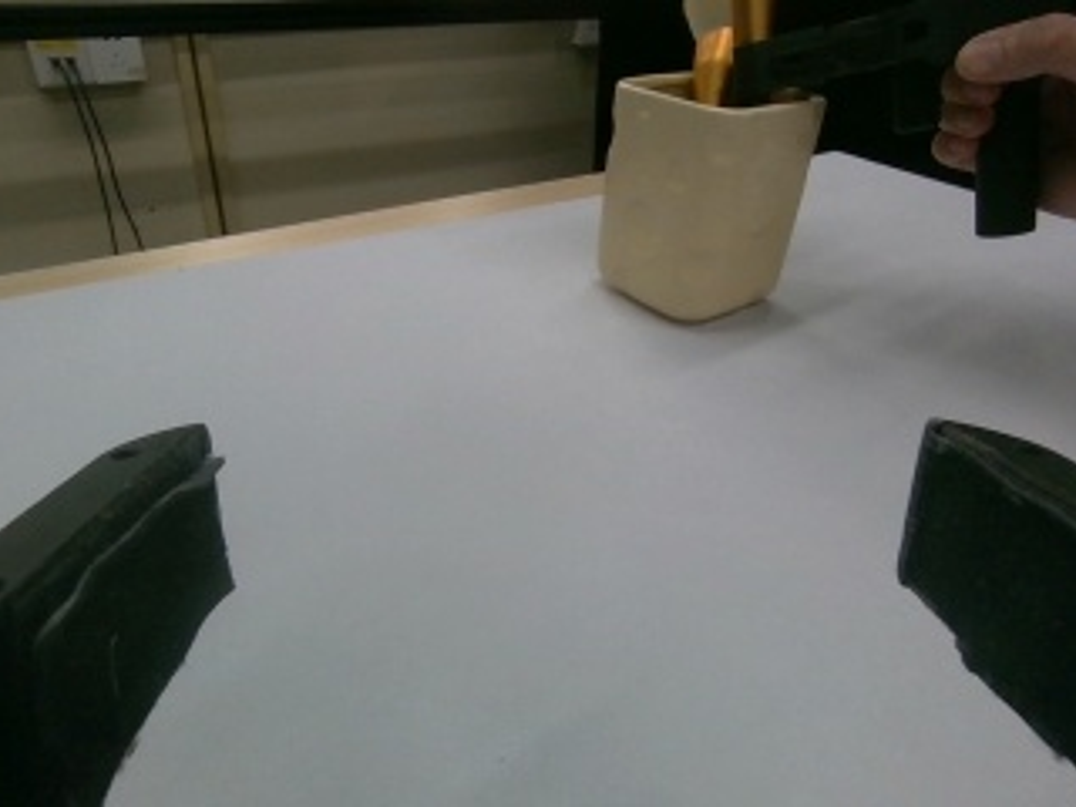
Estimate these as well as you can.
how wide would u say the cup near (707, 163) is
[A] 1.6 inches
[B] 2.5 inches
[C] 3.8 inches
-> C
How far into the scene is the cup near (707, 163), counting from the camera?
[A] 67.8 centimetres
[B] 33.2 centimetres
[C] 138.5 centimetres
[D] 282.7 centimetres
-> B
